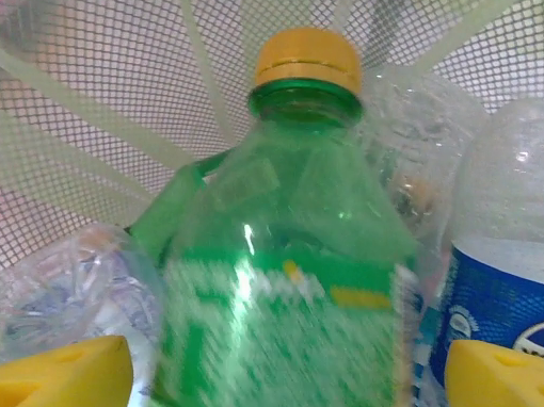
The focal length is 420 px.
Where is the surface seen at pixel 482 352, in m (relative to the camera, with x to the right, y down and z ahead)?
(0.041, 0.029, 0.080)

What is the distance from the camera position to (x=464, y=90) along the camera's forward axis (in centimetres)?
16.3

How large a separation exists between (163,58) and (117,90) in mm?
22

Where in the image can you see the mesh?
[106,67]

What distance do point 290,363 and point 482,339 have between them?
6.5cm

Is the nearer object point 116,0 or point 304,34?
point 304,34

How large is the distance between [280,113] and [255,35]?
0.279 feet

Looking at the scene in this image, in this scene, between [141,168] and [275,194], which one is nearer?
[275,194]

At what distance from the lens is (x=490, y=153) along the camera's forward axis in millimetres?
133

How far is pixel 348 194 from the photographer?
9.2 centimetres

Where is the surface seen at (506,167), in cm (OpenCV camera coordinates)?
(7.2, -1.1, 12.7)

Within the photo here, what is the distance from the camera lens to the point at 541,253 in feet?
0.367

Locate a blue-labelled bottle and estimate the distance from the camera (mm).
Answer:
[543, 312], 105 mm

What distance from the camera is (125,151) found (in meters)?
0.190

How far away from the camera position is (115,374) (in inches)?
3.46

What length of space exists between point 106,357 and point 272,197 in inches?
1.80

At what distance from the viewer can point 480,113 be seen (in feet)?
0.530

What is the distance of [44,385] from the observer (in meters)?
0.070

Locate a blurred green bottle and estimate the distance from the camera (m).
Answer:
[287, 291], 0.077 m

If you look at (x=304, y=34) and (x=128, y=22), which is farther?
(x=128, y=22)
